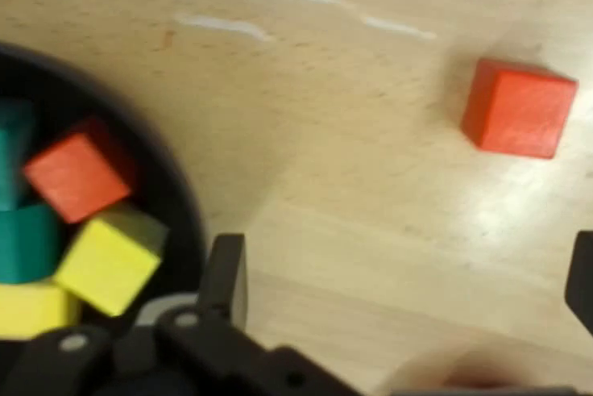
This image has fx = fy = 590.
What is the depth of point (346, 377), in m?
0.357
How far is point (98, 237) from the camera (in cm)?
25.6
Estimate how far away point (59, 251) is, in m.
0.282
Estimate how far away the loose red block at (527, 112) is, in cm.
26.3
